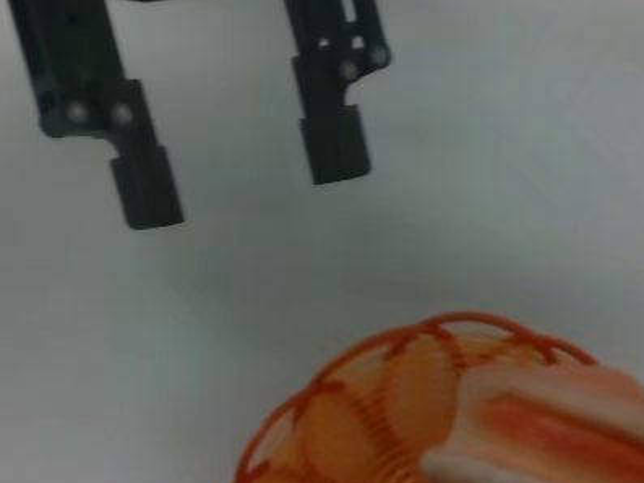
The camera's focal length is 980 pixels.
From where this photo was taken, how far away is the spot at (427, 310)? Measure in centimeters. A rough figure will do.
It's roughly 33 centimeters from the lens.
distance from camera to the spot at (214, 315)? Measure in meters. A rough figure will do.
Looks like 0.32 meters.
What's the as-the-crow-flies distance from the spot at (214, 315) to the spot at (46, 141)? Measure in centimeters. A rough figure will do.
Looks like 9 centimeters.
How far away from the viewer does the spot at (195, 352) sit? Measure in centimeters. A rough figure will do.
The camera is 31 centimeters from the spot at (195, 352).
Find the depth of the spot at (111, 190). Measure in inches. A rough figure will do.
About 13 inches from the camera.
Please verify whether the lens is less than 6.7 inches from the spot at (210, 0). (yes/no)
No
